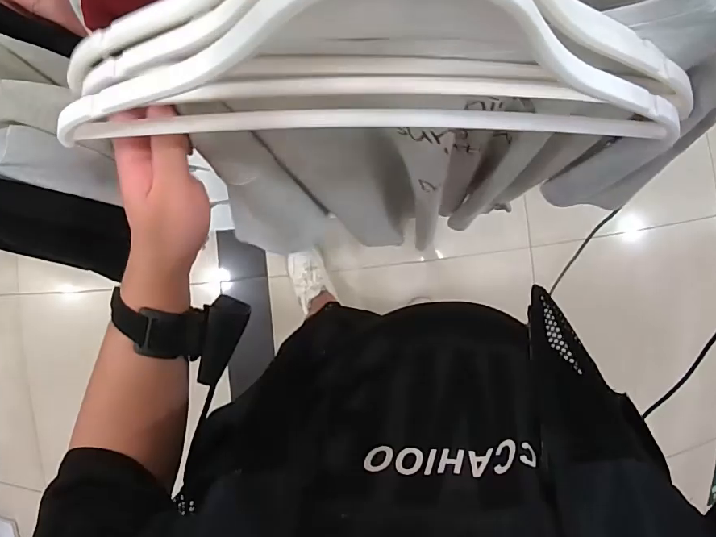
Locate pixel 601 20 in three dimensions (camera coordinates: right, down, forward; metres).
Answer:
(0.120, -0.107, 0.190)

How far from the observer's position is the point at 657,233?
1.344 metres

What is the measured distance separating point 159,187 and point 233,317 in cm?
12.2

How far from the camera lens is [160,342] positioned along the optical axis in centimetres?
34.0

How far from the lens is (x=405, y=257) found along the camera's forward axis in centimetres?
147.1

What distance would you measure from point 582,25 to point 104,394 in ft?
1.254

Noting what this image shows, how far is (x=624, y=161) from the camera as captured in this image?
16.03 inches

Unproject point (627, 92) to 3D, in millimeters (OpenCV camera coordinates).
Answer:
(134, -77, 202)

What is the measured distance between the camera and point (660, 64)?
0.207 meters

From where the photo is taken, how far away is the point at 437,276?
4.847 feet

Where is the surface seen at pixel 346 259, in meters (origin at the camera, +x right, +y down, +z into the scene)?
(-0.033, -0.025, 1.405)

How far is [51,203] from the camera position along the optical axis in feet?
1.091

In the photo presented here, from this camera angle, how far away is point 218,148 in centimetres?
34.7

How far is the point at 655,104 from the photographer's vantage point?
0.217m
